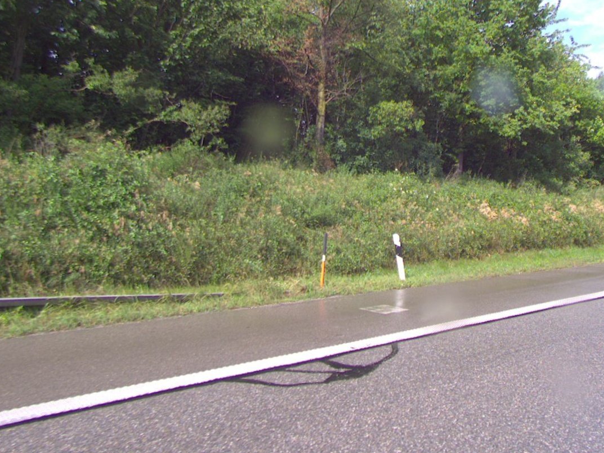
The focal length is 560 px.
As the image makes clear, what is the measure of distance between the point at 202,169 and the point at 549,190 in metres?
19.5

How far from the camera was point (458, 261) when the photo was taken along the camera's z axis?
16347 mm

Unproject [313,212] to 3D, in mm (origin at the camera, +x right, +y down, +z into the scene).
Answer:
(314, -354, 14947)

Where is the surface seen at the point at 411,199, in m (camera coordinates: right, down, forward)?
(3.71, -0.88, 18.59)

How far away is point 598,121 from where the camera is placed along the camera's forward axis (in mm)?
32810

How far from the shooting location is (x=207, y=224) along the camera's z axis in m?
13.0

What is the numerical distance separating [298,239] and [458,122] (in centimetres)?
1707

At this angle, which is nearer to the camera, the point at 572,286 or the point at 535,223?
the point at 572,286

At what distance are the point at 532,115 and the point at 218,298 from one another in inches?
791

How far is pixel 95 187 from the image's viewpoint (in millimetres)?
11856

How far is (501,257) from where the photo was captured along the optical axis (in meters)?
17.8

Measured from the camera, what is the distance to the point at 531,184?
26.5 metres

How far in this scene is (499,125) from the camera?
968 inches

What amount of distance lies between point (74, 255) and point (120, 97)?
5.74m

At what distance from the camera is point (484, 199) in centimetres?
2024

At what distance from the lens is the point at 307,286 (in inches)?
396

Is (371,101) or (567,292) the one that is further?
(371,101)

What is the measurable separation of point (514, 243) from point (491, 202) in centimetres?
214

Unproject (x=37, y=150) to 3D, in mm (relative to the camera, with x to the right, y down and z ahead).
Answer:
(-6106, -1711, 13270)

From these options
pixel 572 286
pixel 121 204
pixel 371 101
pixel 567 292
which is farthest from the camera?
pixel 371 101

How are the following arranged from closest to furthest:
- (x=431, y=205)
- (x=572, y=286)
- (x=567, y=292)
(x=567, y=292)
(x=572, y=286)
(x=431, y=205)

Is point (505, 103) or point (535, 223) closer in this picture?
point (535, 223)

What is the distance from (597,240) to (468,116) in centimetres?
1040
